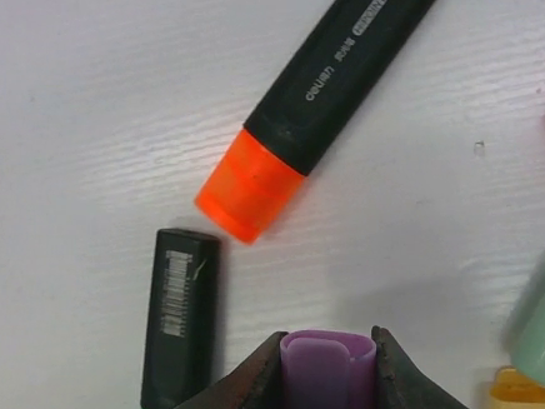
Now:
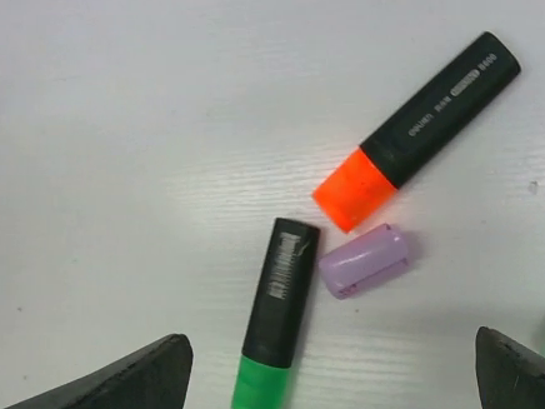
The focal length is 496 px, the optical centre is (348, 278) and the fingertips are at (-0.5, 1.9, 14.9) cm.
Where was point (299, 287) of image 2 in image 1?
[200, 316]
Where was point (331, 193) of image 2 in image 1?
[219, 195]
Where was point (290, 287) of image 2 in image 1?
[188, 320]
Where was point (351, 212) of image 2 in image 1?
[251, 216]
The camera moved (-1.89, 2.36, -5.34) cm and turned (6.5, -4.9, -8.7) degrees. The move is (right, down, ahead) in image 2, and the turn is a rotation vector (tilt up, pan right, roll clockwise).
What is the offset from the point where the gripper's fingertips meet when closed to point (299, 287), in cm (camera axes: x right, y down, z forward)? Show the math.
Same point in image 1: (200, 316)
Lens distortion: small
Corrected for the turn = (200, 316) rotated by (-6.5, 4.9, 8.7) degrees = (235, 352)
Disparity in y = 352 − 287 = 65 px
Pixels from centre = 352 − 278 = 74 px
Depth = (focal length × move down − pixels from centre × move ahead) / disparity = (496 × 2.36 − 74 × (-5.34)) / 65 = (1170.56 − (-395.16)) / 65 = 1565.72 / 65 = 24.1 cm
Right of the camera = (x − centre x) × depth / focal length = (299 − 348) × 24.1 / 496 = -2.4 cm
Down from the camera = (y − centre y) × depth / focal length = (287 − 278) × 24.1 / 496 = 0.4 cm
Offset = (right, down, depth) − fingertips = (-2.4, 0.4, 24.1) − (-0.5, 1.9, 14.9) = (-1.9, -1.5, 9.2) cm
Is that point where the fingertips would close? no
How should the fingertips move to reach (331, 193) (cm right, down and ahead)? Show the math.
Same point in image 1: (219, 195)
Lens distortion: small
Corrected for the turn = (219, 195) rotated by (-6.5, 4.9, 8.7) degrees = (274, 238)
Disparity in x = 274 − 331 = -57 px
Pixels from centre = 274 − 348 = -74 px
Depth = (focal length × move right − pixels from centre × move ahead) / disparity = (496 × (-1.89) − (-74) × (-5.34)) / (-57) = (-937.44 − 395.16) / (-57) = -1332.6 / (-57) = 23.4 cm
Right of the camera = (x − centre x) × depth / focal length = (331 − 348) × 23.4 / 496 = -0.8 cm
Down from the camera = (y − centre y) × depth / focal length = (193 − 278) × 23.4 / 496 = -4.0 cm
Offset = (right, down, depth) − fingertips = (-0.8, -4.0, 23.4) − (-0.5, 1.9, 14.9) = (-0.3, -5.9, 8.5) cm
Is that point where the fingertips would close? no
